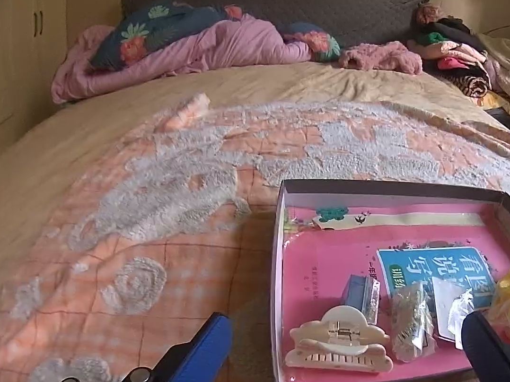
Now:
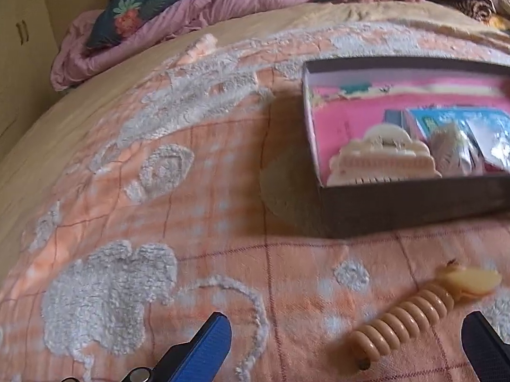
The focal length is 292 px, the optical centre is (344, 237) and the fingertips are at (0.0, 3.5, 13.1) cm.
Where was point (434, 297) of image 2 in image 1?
out of view
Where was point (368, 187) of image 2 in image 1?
out of view
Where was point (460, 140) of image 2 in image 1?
[417, 318]
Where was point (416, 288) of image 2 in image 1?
out of view
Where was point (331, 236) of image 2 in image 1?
out of view
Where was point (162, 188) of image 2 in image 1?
[136, 304]
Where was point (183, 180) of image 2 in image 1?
[155, 303]
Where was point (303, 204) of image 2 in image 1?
[262, 368]
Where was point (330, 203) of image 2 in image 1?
out of view
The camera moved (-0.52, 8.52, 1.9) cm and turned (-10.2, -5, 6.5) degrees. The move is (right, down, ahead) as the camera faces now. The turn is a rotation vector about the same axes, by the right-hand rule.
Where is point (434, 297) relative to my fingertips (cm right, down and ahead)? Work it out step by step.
Match in image 1: out of view, so can't triangulate
Depth by eye ≈ 13.2 cm
Right of the camera ≈ 4.3 cm
Down from the camera ≈ 2.8 cm
From the fingertips = (right, down, depth) − fingertips = (4.3, 2.8, 13.2) − (0.0, 3.5, 13.1) = (4.3, -0.7, 0.1) cm
Between the fingers? maybe
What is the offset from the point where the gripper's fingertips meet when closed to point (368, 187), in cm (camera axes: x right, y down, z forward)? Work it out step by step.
Match in image 1: out of view, so can't triangulate
Depth by eye ≈ 14.6 cm
Right of the camera = (x − centre x) × depth ÷ focal length = (368 − 344) × 14.6 ÷ 292 = 1.2 cm
Down from the camera = (y − centre y) × depth ÷ focal length = (187 − 237) × 14.6 ÷ 292 = -2.5 cm
From the fingertips = (right, down, depth) − fingertips = (1.2, -2.5, 14.6) − (0.0, 3.5, 13.1) = (1.2, -6.0, 1.5) cm
Between the fingers? no
